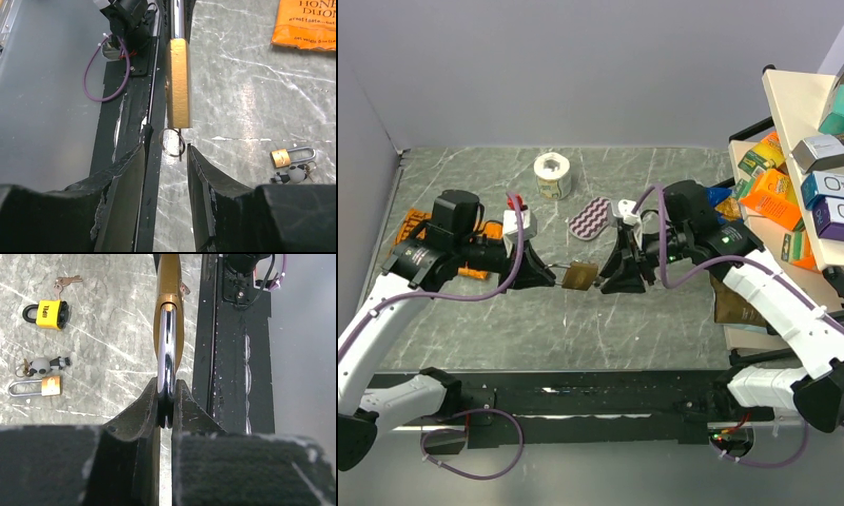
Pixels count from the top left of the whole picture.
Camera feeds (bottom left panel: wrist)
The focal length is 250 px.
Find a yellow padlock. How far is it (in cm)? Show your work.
Pixel: (49, 314)
Edge pixels: (22, 314), (69, 314)
Size in pixels = 69 − 22 = 47 px
Real size ≈ 7.4 cm
Depth = focal length × real size ÷ size in pixels = 250 × 7.4 ÷ 47 = 39.4 cm
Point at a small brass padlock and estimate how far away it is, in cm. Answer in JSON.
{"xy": [42, 386], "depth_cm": 37.9}
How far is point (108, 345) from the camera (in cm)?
43.6
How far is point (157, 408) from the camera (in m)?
0.101
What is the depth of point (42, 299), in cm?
43.8
